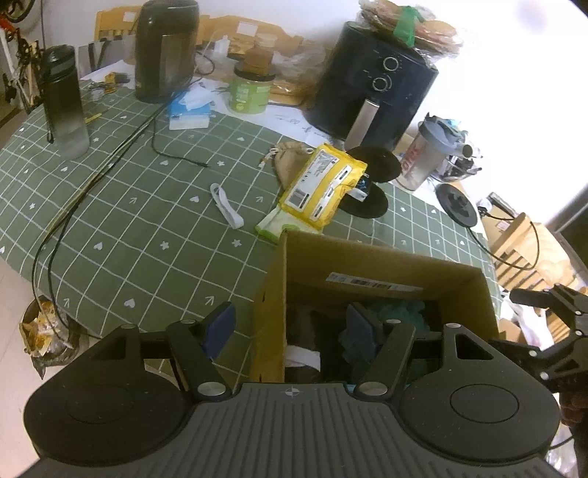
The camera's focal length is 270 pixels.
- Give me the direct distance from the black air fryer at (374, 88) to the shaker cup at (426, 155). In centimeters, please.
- ~18 cm
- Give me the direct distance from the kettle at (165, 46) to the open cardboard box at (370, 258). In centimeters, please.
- ~59 cm
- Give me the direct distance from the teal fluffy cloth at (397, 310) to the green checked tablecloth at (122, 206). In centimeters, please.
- ~43 cm
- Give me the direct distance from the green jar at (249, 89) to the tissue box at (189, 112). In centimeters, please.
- ~14 cm
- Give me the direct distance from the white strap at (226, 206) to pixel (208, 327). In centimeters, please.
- ~34 cm
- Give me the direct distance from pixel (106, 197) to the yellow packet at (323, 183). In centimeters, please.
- ~37 cm
